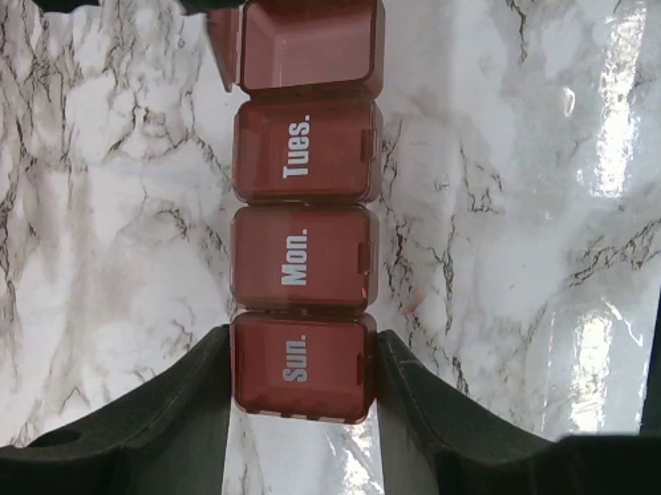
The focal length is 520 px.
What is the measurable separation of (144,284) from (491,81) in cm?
17.9

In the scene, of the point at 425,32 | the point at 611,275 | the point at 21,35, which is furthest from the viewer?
the point at 21,35

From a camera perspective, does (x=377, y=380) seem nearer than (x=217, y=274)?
Yes

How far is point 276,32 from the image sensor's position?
13.8cm

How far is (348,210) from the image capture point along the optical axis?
13.2cm

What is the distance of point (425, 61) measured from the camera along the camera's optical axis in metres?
0.221

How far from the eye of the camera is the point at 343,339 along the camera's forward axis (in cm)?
13.1

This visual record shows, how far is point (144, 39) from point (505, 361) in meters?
0.221

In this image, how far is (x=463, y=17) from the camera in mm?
218

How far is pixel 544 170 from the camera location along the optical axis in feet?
0.678

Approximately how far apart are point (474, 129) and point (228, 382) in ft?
0.471

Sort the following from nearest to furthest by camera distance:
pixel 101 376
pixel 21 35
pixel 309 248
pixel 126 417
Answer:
pixel 126 417 → pixel 309 248 → pixel 101 376 → pixel 21 35

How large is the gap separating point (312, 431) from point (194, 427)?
133mm

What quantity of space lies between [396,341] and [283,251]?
1.46 inches

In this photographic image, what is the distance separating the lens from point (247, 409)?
0.458ft

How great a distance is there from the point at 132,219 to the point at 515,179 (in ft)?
0.574

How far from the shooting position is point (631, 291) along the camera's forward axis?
0.196m

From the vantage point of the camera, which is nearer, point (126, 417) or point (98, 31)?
point (126, 417)

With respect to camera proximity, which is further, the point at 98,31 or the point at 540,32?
the point at 98,31

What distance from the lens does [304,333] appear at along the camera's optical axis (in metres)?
0.134

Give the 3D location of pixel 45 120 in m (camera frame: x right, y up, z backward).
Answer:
(-0.145, 0.065, -0.266)

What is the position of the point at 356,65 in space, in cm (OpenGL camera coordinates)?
(0.6, 4.5, -13.2)

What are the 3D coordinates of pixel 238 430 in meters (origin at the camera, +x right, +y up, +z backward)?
(-0.042, -0.083, -0.231)
